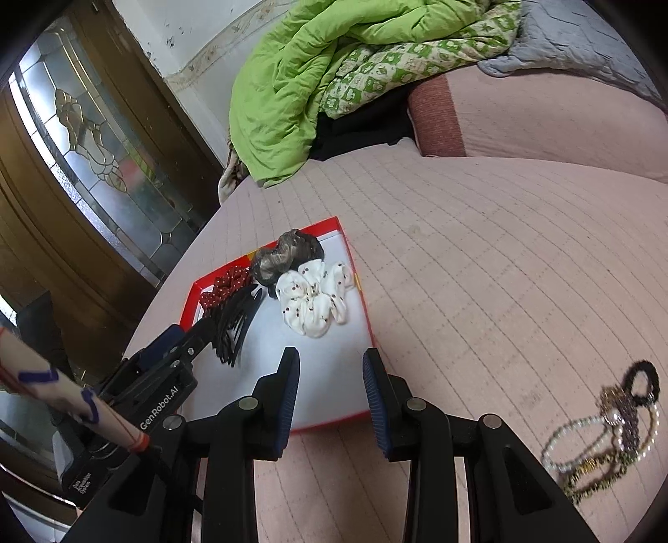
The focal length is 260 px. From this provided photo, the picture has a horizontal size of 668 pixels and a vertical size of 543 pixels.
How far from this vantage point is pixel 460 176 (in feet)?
1.169

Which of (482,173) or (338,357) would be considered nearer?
(338,357)

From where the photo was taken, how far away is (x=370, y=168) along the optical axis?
453 millimetres

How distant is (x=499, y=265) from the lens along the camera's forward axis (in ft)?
0.759

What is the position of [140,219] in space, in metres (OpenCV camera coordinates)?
(-0.699, -0.251, 0.733)

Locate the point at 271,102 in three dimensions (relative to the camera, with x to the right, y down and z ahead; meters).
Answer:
(-0.134, -0.426, 0.467)

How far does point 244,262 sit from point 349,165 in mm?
292

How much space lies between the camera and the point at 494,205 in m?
0.286

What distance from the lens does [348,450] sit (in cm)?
17.9

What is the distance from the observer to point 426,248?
0.288 meters

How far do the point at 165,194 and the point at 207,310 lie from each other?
2.642ft

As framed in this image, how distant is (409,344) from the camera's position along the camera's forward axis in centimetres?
22.4

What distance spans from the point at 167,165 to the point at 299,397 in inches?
40.23

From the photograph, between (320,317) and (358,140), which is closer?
(320,317)

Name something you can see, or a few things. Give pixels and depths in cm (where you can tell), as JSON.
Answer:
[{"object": "bed", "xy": [480, 272], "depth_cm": 23.8}, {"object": "tangled beaded necklaces", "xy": [606, 435]}]

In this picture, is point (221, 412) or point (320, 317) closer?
point (221, 412)

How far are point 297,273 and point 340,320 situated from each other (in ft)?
0.238

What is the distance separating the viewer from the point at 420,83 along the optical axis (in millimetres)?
372
